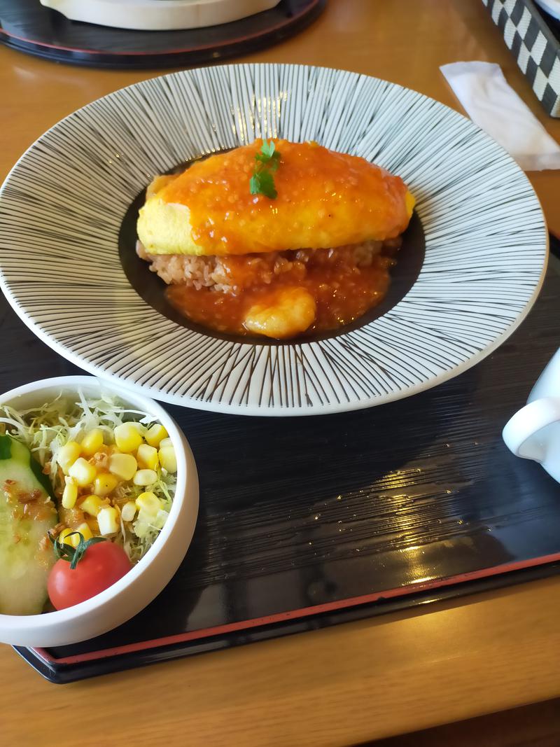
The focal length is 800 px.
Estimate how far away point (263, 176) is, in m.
0.376
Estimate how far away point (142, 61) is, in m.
0.518
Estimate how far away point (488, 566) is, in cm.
30.2
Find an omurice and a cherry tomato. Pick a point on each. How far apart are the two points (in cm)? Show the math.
Omurice: at (276, 238), depth ≈ 38.3 cm
Cherry tomato: at (87, 575), depth ≈ 27.6 cm
Offset across the image ≈ 15.0 cm
Depth offset = 38.3 − 27.6 = 10.7 cm
Straight-line distance = √(offset across the image² + depth offset²) = √(15.0² + 10.7²) = 18.4 cm
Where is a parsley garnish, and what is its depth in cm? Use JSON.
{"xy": [265, 171], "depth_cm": 37.9}
